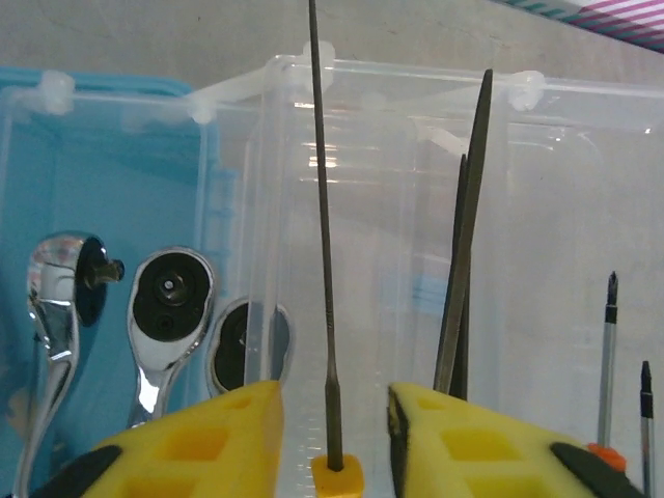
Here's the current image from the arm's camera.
Looking at this photo, what's the depth of pixel (32, 34)? Answer: approx. 224 mm
Pixel (581, 311) is how far from pixel (127, 201)? Answer: approx. 259 mm
Next, the distance between pixel (206, 341) and pixel (283, 258). Answer: approx. 84 mm
Which sits in front relative to the camera, pixel (143, 317) or pixel (283, 258)? Answer: pixel (143, 317)
Looking at this photo, is pixel (206, 341) or pixel (620, 366) farther from where the picture was taken? Answer: pixel (620, 366)
How much distance separates the camera from pixel (581, 311)? Answer: approx. 233 mm
How far back from the lens is pixel (127, 201)? Answer: approx. 210 mm
how far is it pixel (32, 34) to pixel (143, 317) Answer: approx. 200 mm
